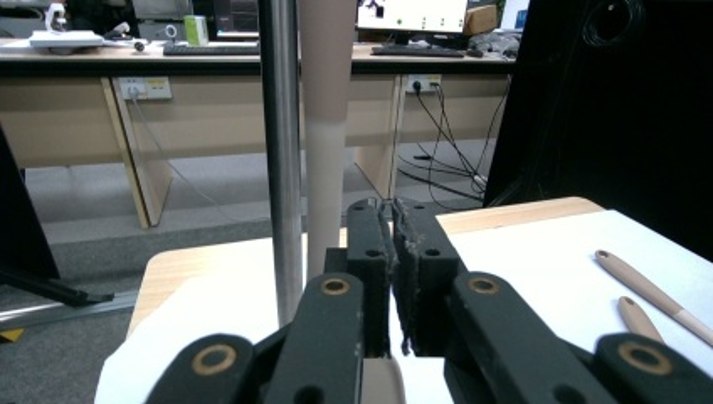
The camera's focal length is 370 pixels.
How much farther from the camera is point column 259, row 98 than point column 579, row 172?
0.27 metres

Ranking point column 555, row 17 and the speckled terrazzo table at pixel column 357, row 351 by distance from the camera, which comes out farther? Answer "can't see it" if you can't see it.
can't see it

